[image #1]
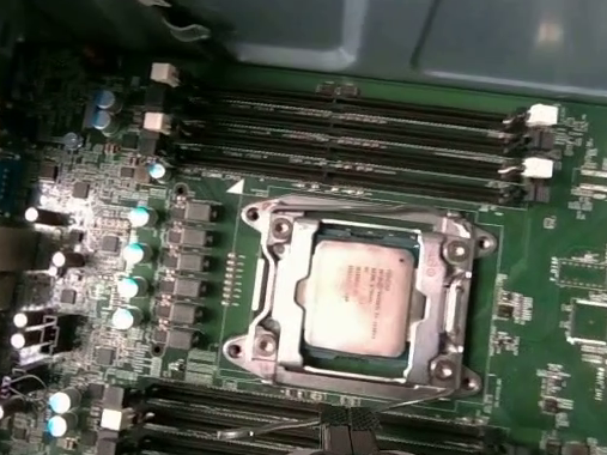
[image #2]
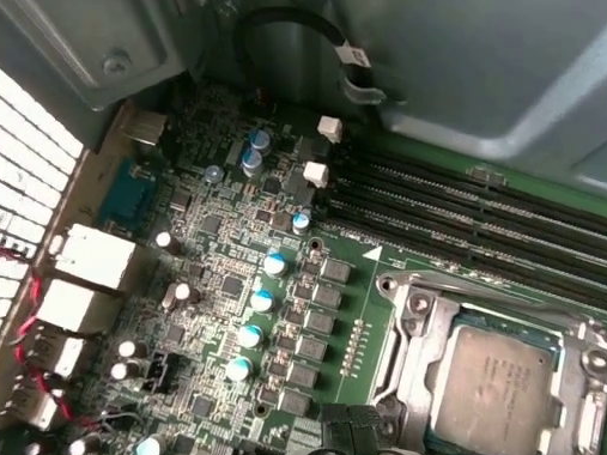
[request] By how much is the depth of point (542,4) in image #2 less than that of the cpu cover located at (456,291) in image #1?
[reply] 6.0 centimeters.
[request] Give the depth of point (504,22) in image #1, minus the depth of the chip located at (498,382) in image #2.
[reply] -2.5 centimeters.
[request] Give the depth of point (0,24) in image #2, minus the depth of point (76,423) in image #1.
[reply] -8.2 centimeters.
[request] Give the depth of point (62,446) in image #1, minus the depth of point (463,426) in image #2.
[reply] 2.6 centimeters.
